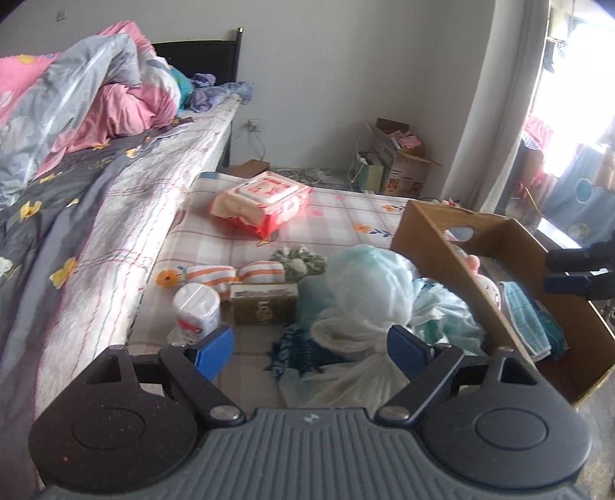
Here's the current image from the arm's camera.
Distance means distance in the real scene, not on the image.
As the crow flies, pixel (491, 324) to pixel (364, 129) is 1966 millimeters.
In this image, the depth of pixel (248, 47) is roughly 1431 millimeters.
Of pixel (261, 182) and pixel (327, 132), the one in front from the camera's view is pixel (261, 182).
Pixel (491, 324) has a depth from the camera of 255 millimeters.
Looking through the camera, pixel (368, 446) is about 50 millimeters away.
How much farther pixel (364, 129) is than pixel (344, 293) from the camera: 1631 millimeters.
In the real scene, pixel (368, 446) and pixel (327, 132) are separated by 2085 millimeters, point to point.
